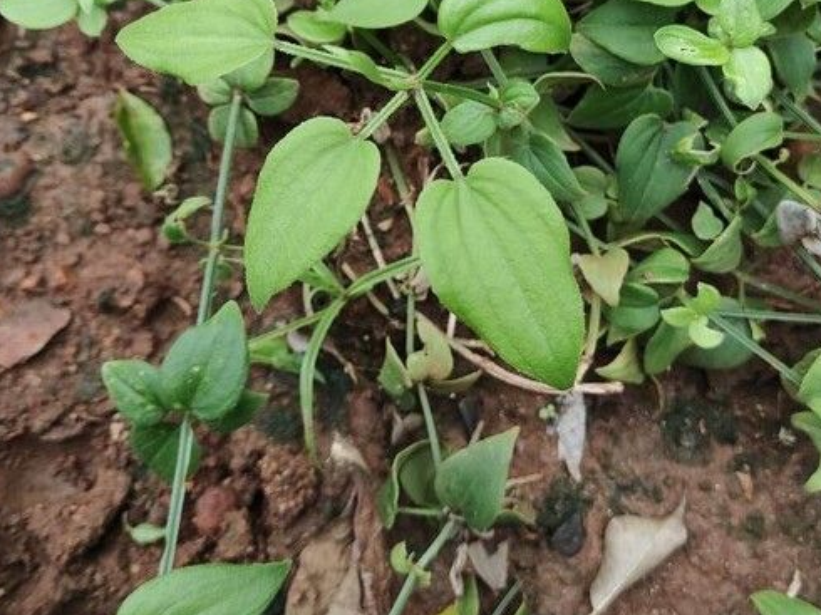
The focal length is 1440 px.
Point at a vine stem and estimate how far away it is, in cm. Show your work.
Position in the image: (201, 315)
Endpoints: (165, 573), (235, 91)
Span in pixels = sqrt((235 - 165)^2 + (573 - 91)^2) = 487 px
True span ≈ 9.1 cm
Depth = focal length * true span / span in pixels = 1440 * 9.1 / 487 = 26.9 cm
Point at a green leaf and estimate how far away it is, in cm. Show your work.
Position in the image: (505, 267)
Endpoints: (459, 180), (567, 387)
Span in pixels = sqrt((567 - 459)^2 + (387 - 180)^2) = 233 px
True span ≈ 3.8 cm
Depth = focal length * true span / span in pixels = 1440 * 3.8 / 233 = 23.5 cm
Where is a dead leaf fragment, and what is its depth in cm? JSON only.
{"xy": [634, 555], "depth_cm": 30.0}
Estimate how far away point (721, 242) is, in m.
0.296
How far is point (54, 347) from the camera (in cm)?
29.6
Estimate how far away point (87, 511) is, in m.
0.288
